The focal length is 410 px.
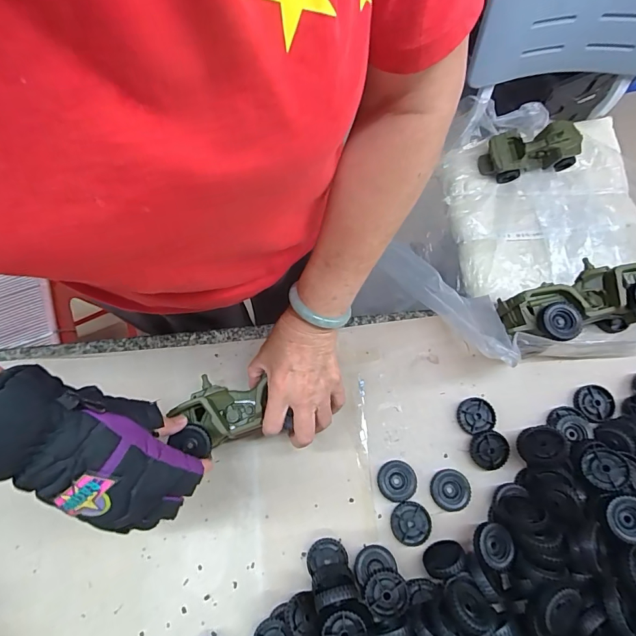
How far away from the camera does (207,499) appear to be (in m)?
0.48

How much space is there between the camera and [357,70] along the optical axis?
202mm

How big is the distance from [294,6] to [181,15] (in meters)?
0.05

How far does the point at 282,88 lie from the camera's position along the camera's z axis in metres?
0.18

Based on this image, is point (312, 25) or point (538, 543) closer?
point (312, 25)

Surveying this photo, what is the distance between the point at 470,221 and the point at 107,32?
80.5 centimetres

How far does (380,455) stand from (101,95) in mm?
444

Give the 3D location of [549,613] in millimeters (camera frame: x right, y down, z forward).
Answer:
(212, 271, 375)

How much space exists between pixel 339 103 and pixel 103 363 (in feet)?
1.57

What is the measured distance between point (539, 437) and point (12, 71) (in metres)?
0.52

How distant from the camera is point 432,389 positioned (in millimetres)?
517

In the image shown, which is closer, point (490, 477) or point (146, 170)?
point (146, 170)

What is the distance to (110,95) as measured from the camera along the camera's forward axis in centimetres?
15.7

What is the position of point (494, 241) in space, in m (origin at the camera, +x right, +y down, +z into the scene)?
(0.360, -0.156, 0.831)

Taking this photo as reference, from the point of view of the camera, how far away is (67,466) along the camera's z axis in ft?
1.03

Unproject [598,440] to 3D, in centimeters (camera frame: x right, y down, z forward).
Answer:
(32.3, 14.1, 47.0)

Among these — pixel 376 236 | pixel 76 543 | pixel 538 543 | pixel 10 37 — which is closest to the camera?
pixel 10 37

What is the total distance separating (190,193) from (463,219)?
760mm

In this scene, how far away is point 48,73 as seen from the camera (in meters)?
0.14

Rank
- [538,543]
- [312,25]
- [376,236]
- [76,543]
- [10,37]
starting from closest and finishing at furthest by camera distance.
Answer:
[10,37], [312,25], [376,236], [538,543], [76,543]

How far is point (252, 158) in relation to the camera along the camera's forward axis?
0.20m

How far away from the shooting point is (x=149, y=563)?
0.46 metres

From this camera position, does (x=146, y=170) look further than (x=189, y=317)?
No
